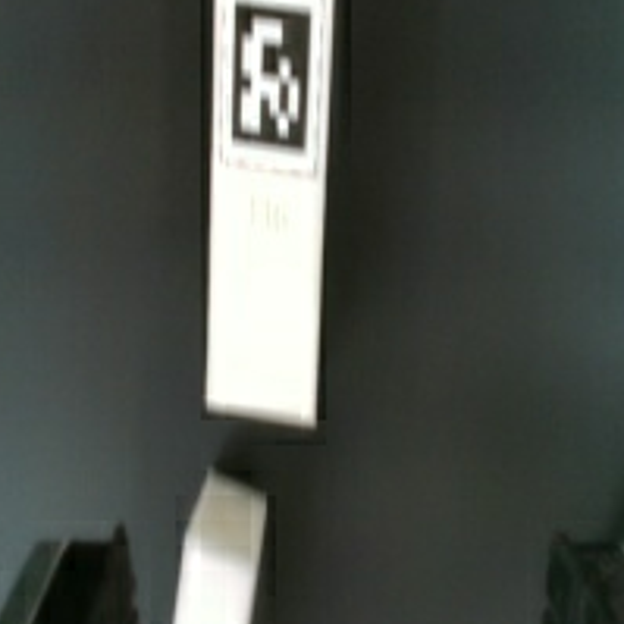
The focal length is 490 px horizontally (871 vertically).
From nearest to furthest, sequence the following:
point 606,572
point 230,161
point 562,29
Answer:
point 606,572 < point 230,161 < point 562,29

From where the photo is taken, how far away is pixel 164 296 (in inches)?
6.52

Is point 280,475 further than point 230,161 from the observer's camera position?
Yes

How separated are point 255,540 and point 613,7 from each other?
0.142 meters

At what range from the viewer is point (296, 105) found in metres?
0.128

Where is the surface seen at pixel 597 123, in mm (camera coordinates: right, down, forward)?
(89, -33, 155)

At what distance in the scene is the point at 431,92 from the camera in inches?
6.16

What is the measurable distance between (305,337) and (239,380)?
1.9 cm

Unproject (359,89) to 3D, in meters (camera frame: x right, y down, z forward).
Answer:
(0.015, -0.040, 0.157)

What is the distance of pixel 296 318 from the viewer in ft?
0.434

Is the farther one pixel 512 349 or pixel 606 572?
pixel 512 349

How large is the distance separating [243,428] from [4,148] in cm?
9.4

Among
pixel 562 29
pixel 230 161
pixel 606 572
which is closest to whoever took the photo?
pixel 606 572

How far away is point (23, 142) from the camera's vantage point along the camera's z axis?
163 mm

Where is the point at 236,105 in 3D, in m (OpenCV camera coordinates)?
(-0.020, -0.030, 0.129)

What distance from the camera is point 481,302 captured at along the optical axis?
0.531ft

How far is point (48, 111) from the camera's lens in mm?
162

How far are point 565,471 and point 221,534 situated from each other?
113mm

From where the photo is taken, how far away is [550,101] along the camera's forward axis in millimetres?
155

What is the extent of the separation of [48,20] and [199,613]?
115 mm

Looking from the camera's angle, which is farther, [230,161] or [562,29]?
[562,29]

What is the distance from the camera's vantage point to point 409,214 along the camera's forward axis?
0.160 metres

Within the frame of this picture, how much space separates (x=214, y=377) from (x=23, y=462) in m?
0.085
